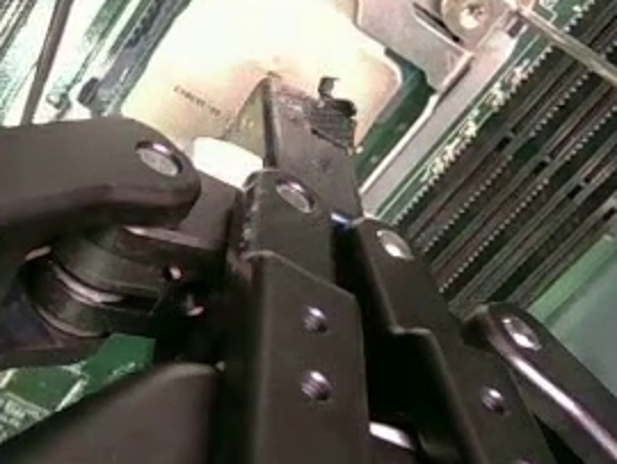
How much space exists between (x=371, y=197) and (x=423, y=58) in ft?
0.114

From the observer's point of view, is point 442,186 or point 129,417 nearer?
point 129,417

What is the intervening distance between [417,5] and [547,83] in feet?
0.103

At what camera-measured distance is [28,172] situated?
3.72 inches

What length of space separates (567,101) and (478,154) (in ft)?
0.066

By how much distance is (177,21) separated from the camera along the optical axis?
0.529ft

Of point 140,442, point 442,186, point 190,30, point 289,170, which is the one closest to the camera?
point 140,442

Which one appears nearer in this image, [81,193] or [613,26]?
[81,193]

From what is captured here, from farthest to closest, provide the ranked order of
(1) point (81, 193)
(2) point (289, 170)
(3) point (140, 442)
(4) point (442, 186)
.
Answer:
1. (4) point (442, 186)
2. (2) point (289, 170)
3. (1) point (81, 193)
4. (3) point (140, 442)

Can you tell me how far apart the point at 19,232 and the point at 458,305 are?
0.134 meters

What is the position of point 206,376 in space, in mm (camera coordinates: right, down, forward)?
(-10, 14, 88)

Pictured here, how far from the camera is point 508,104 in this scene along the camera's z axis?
184mm

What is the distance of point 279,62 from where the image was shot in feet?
0.548

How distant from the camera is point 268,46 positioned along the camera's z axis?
0.165 meters

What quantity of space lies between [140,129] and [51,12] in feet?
0.197

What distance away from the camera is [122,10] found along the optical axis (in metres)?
0.163

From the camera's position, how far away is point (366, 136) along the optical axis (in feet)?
0.599

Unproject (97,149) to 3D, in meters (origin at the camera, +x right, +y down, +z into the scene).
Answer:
(-0.025, -0.010, 0.106)

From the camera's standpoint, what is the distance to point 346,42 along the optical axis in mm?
166

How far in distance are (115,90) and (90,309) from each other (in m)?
0.073

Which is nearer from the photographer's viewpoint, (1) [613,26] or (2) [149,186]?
(2) [149,186]

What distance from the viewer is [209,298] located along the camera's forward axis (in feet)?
0.374

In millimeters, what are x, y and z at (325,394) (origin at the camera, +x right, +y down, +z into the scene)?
(1, 15, 85)
